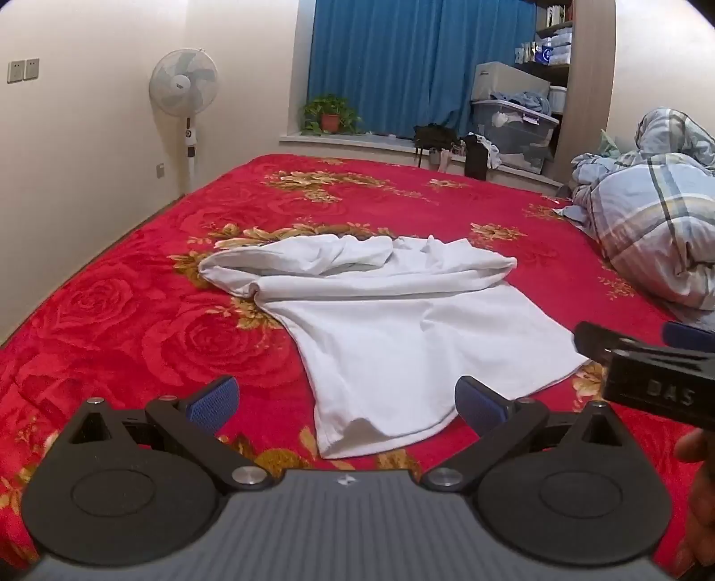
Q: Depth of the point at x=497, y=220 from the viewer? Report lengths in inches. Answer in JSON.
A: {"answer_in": 40.1}
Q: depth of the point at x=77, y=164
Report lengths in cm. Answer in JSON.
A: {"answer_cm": 107.3}
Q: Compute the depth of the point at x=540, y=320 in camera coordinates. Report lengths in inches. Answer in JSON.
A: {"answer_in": 19.4}
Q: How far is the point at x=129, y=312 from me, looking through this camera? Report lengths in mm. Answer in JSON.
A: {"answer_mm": 407}
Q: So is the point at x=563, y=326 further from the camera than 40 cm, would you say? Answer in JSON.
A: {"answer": true}
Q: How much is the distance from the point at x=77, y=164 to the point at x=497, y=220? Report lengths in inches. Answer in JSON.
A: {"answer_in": 71.1}
